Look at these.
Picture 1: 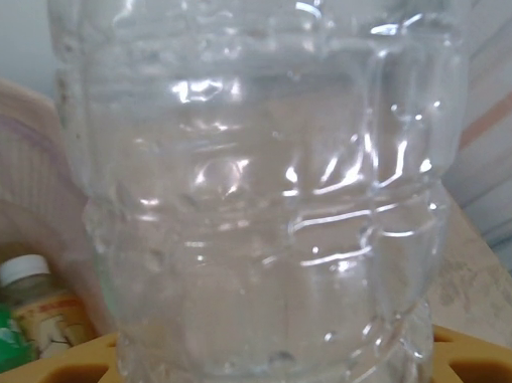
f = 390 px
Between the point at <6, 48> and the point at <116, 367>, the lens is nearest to the point at <116, 367>.
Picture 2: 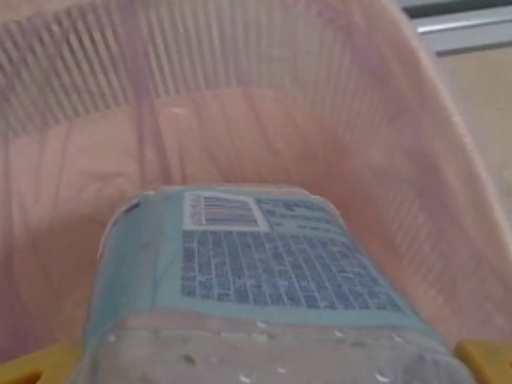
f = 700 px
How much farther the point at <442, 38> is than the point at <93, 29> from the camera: 35 cm.
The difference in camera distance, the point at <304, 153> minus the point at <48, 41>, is 10 cm.
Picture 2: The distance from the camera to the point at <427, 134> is 27 cm.
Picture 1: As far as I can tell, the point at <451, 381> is 6 cm from the camera.
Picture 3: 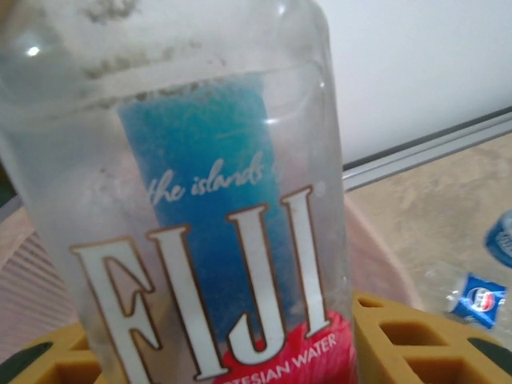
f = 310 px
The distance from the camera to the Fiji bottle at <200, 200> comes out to 5 cm.
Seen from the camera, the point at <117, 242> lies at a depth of 5 cm.
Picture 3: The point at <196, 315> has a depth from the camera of 5 cm.
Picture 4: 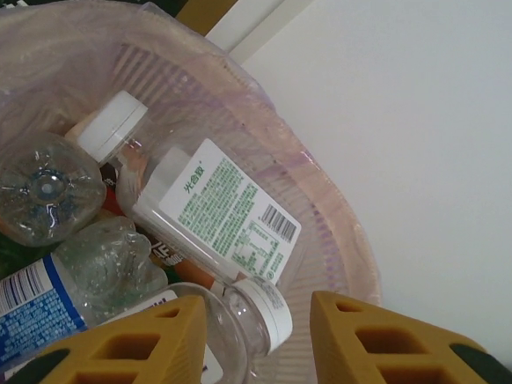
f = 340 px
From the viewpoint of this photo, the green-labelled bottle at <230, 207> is 21 cm away.
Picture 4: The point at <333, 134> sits 53 cm from the camera.
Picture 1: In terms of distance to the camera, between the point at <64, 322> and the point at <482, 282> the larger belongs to the point at <482, 282>.
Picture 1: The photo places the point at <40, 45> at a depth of 51 cm.
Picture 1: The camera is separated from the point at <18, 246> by 30 cm.
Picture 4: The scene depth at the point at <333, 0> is 40 cm.
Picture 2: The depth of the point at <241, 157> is 39 cm.
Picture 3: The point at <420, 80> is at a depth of 55 cm.
